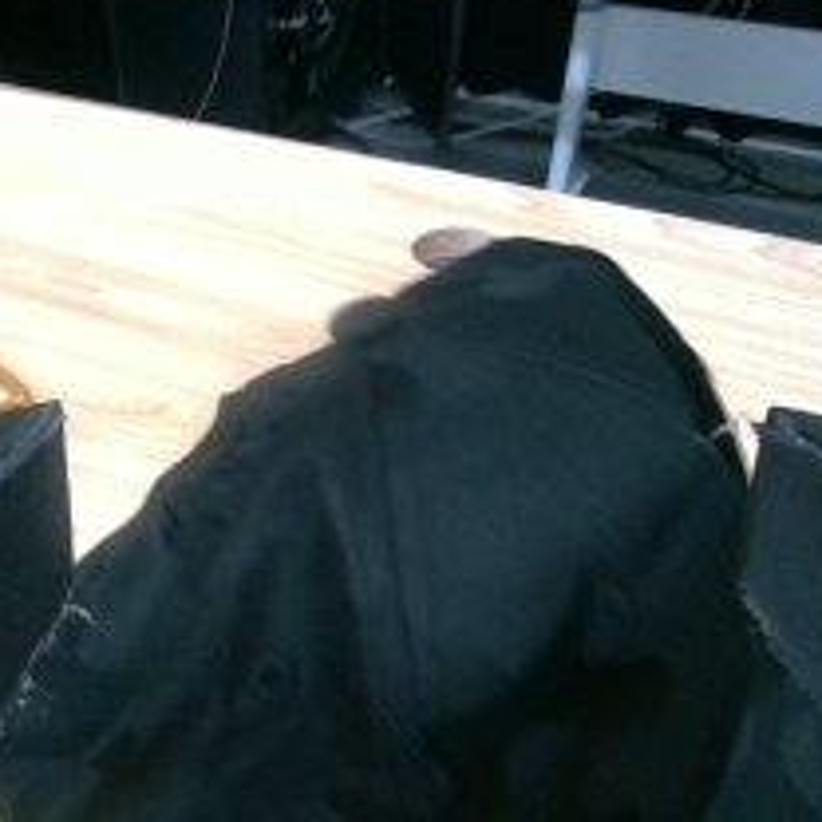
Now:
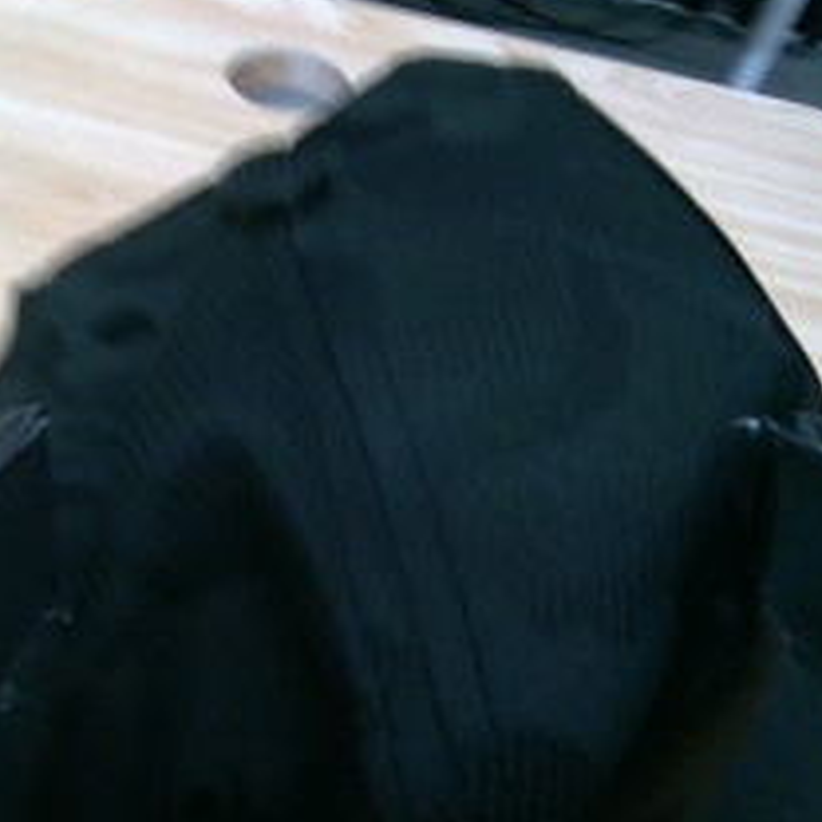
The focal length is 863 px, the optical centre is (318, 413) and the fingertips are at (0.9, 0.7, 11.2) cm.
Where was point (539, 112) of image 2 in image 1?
[566, 279]
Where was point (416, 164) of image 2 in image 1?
[466, 310]
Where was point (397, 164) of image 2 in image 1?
[452, 310]
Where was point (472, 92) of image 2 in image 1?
[523, 263]
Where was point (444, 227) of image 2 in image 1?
[467, 350]
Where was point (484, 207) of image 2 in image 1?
[497, 339]
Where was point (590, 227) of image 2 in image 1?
[572, 354]
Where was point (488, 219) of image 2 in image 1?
[498, 346]
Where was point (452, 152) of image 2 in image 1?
[493, 303]
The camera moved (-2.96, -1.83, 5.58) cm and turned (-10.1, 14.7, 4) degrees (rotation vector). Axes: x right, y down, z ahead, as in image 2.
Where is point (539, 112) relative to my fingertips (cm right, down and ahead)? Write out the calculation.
Same point in image 1: (566, 279)
Lens distortion: small
With the camera's turn undone = (566, 279) rotated by (10.1, -14.7, -4) degrees = (328, 115)
Disparity in x = 328 - 539 = -211 px
Pixels from centre = 328 - 318 = 10 px
Depth = (focal length × move right - pixels from centre × move ahead) / disparity = (863 × (-2.96) - 10 × 5.58) / (-211) = (-2554.48 - 55.8) / (-211) = -2610.28 / (-211) = 12.4 cm
Right of the camera = (x - centre x) × depth / focal length = (539 - 318) × 12.4 / 863 = 3.2 cm
Down from the camera = (y - centre y) × depth / focal length = (112 - 413) × 12.4 / 863 = -4.3 cm
From the fingertips = (right, down, depth) - fingertips = (3.2, -4.3, 12.4) - (0.9, 0.7, 11.2) = (2.3, -5.0, 1.2) cm
Would the fingertips close on that exact spot? no
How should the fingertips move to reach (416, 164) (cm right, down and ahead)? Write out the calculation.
Same point in image 1: (466, 310)
Lens distortion: small
With the camera's turn undone = (466, 310) rotated by (10.1, -14.7, -4) degrees = (231, 149)
Disparity in x = 231 - 416 = -185 px
Pixels from centre = 231 - 318 = -87 px
Depth = (focal length × move right - pixels from centre × move ahead) / disparity = (863 × (-2.96) - (-87) × 5.58) / (-185) = (-2554.48 - (-485.46)) / (-185) = -2069.02 / (-185) = 11.2 cm
Right of the camera = (x - centre x) × depth / focal length = (416 - 318) × 11.2 / 863 = 1.3 cm
Down from the camera = (y - centre y) × depth / focal length = (164 - 413) × 11.2 / 863 = -3.2 cm
From the fingertips = (right, down, depth) - fingertips = (1.3, -3.2, 11.2) - (0.9, 0.7, 11.2) = (0.4, -3.9, 0.0) cm
Would the fingertips close on that exact spot? no
